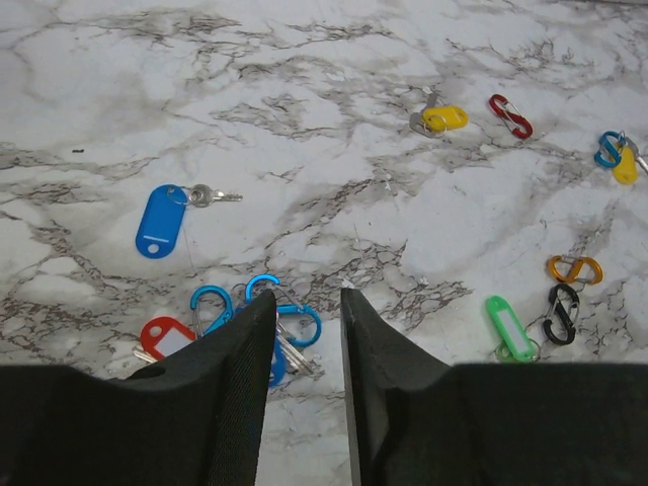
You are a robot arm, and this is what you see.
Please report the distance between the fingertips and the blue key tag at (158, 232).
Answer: 127 millimetres
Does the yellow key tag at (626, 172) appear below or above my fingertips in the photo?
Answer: above
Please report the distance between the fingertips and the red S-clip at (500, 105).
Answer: 320 millimetres
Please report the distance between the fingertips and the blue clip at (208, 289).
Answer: 98 millimetres
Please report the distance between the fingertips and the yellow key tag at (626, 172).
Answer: 382 millimetres
